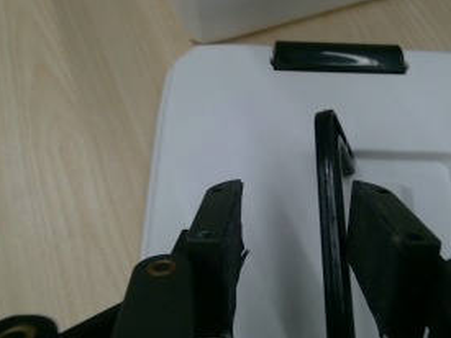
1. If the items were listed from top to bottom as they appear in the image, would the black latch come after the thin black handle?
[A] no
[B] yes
[A]
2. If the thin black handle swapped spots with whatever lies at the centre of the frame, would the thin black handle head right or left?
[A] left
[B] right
[A]
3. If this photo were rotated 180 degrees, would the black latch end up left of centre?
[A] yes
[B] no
[A]
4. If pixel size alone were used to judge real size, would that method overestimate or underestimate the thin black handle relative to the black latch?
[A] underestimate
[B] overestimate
[B]
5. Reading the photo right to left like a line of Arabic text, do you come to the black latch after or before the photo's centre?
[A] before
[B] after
[A]
